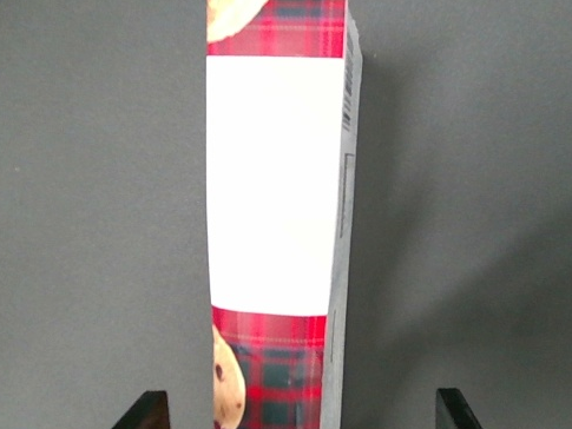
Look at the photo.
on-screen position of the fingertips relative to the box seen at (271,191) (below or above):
below
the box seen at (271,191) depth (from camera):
13.3 cm
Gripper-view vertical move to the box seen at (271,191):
up
